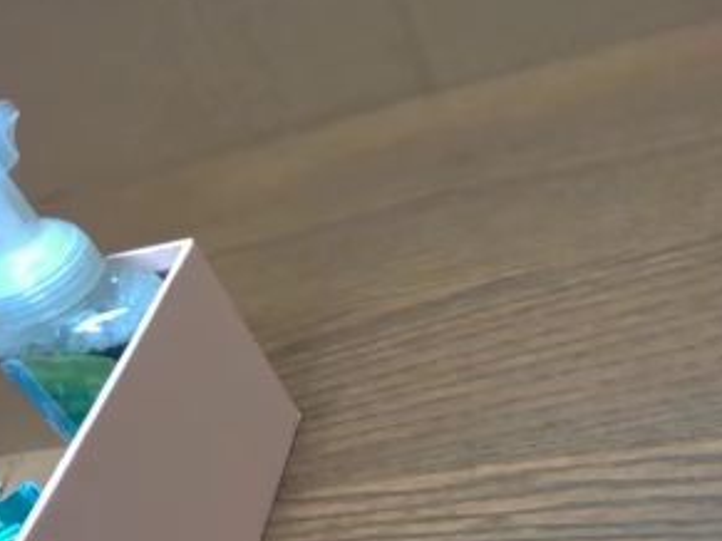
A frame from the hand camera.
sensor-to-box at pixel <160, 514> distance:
270 mm
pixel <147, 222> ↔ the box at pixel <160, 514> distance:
372 mm
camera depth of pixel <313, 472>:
346 mm
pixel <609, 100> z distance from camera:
511 mm
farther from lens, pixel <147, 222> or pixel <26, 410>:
pixel <147, 222>
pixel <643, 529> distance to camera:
264 mm
